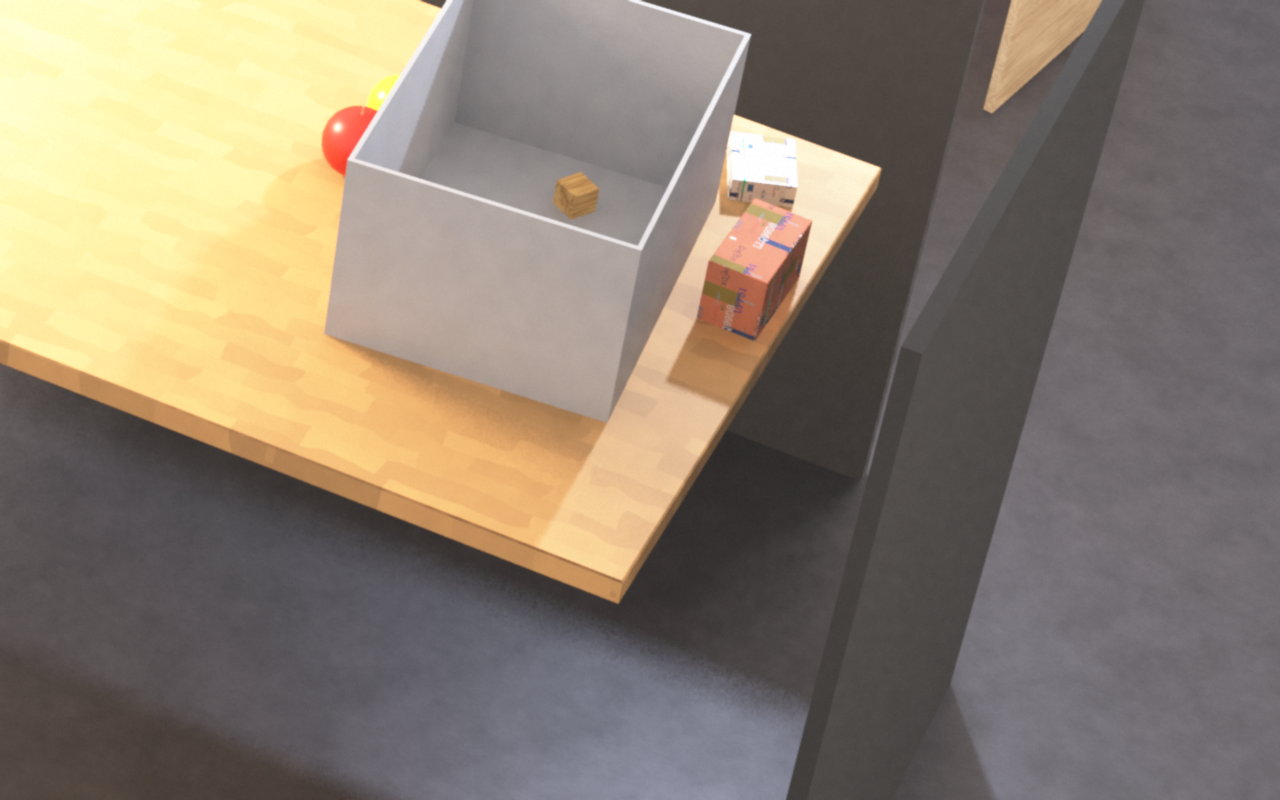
the cube at pixel column 575, row 195 distance from viewpoint (meters) = 4.24
depth of the box at pixel column 761, row 169 (meters) = 4.34
distance from camera to the point at column 589, row 526 (meters) = 3.91
the point at column 211, row 98 camera distance (meters) = 4.33
camera depth of the point at column 559, row 100 (meters) = 4.30
distance camera to the point at column 623, row 221 (meters) = 4.27
